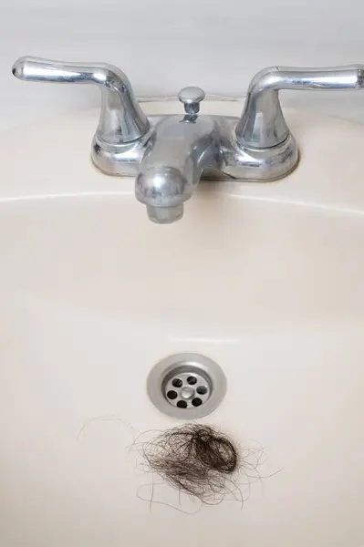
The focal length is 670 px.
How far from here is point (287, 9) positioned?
1.61 ft

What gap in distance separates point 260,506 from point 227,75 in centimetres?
33

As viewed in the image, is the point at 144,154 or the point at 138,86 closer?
the point at 144,154

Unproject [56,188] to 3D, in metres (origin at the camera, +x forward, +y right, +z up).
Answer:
(0.48, -0.09, 0.06)

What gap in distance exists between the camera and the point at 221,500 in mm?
455

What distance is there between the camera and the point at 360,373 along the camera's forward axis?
0.50 meters

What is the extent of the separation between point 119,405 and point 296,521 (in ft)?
0.54

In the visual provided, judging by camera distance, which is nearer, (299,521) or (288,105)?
(299,521)

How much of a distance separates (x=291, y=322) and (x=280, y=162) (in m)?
0.13

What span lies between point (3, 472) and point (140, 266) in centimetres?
18

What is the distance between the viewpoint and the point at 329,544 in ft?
1.33

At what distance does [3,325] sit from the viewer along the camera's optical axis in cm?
53

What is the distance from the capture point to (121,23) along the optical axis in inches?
20.1

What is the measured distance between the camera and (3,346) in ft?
1.74

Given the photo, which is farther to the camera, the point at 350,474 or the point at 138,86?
the point at 138,86

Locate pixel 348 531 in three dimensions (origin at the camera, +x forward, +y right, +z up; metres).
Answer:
(0.41, 0.10, -0.16)

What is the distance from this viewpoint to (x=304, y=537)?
0.42 meters

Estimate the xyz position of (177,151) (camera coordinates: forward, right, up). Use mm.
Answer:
(422, -3, 77)

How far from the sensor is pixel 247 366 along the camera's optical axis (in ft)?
1.74

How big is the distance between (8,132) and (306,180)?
0.79 ft

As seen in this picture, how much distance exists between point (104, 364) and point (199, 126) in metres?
0.21
